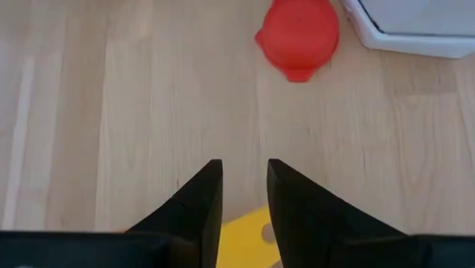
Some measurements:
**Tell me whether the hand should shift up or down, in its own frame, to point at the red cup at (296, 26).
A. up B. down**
A

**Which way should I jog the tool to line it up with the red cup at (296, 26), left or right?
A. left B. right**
B

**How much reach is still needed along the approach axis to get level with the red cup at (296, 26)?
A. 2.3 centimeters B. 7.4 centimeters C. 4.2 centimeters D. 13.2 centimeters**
D

